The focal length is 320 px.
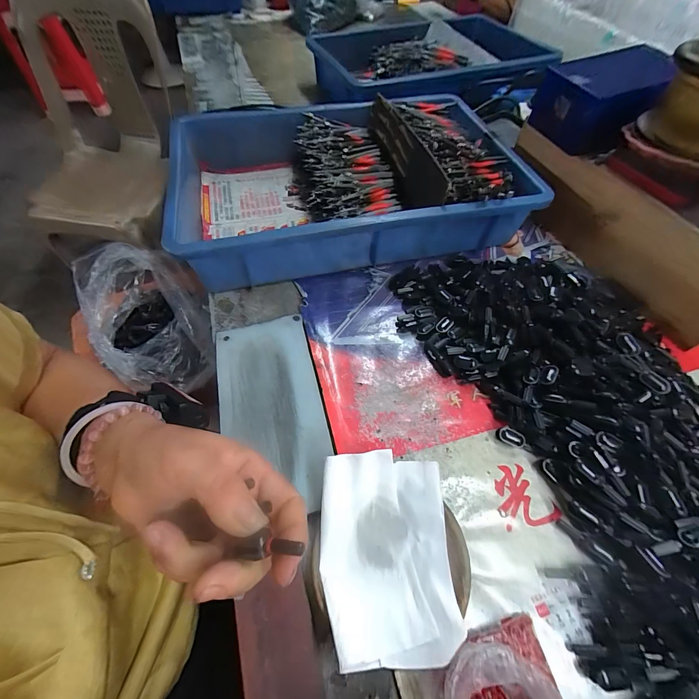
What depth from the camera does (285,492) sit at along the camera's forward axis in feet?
0.619

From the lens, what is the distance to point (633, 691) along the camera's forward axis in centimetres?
21.1

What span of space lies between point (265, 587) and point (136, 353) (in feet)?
1.390

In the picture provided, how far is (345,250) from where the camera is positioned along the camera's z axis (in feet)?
1.248

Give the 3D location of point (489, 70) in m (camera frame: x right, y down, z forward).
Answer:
(0.251, -0.502, 0.583)

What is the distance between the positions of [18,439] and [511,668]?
34.9 centimetres

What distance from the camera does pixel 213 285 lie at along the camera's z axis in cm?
37.3

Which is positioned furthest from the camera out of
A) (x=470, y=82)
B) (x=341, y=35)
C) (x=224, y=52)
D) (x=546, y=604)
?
(x=224, y=52)

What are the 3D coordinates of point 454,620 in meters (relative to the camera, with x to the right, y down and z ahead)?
(0.067, 0.174, 0.209)

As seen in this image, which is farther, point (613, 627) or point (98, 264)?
point (98, 264)

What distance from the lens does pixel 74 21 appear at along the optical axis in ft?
2.893

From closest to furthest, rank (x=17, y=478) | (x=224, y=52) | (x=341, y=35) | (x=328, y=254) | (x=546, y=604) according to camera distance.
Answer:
(x=17, y=478), (x=546, y=604), (x=328, y=254), (x=341, y=35), (x=224, y=52)

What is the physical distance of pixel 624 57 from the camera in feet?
1.305

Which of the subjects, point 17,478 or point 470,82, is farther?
point 470,82

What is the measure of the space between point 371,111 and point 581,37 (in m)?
0.615

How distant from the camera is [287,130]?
0.491m

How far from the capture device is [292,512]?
0.182 meters

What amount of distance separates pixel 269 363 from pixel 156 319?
34.4 centimetres

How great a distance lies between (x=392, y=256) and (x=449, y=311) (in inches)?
4.10

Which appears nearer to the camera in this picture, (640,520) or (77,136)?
(640,520)

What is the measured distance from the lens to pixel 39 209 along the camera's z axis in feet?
2.939

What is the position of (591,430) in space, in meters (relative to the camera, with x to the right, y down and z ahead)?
(0.201, 0.067, 0.270)

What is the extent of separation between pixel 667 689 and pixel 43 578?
40.1cm
